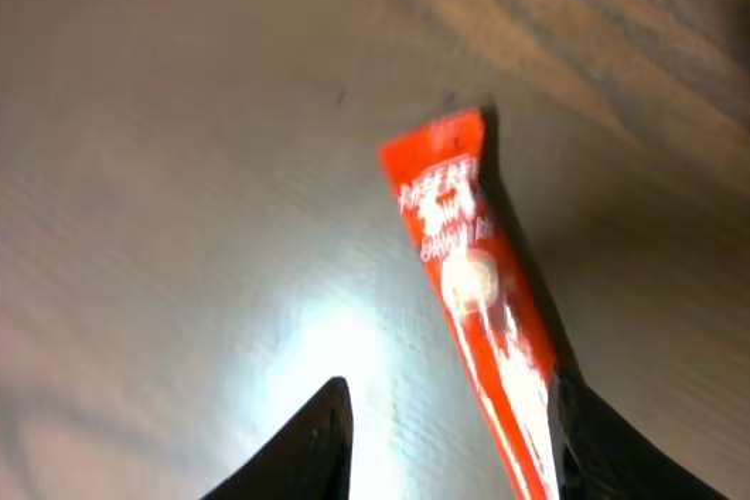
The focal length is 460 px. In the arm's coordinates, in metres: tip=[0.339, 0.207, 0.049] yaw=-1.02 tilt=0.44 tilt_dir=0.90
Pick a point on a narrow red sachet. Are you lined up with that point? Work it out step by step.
Narrow red sachet: pixel (471, 302)
Where the gripper would land: (463, 354)
Offset right in the image ~ 0.002 m
Offset up in the image ~ 0.017 m
Image right, in the arm's axes = (cos(yaw), sin(yaw)) = (cos(-1.02), sin(-1.02)) = (0.523, -0.852)
Image up, in the arm's axes = (-sin(yaw), cos(yaw)) = (0.852, 0.523)
Move = offset right * image right + offset up * image up = 0.002 * (0.523, -0.852) + 0.017 * (0.852, 0.523) = (0.016, 0.007) m
Target = tip + move = (0.339, 0.207) + (0.016, 0.007) = (0.355, 0.214) m
Distance to move = sqrt(0.016**2 + 0.007**2) = 0.017 m
Lined up (within 0.02 m)? 0.017 < 0.02, so yes
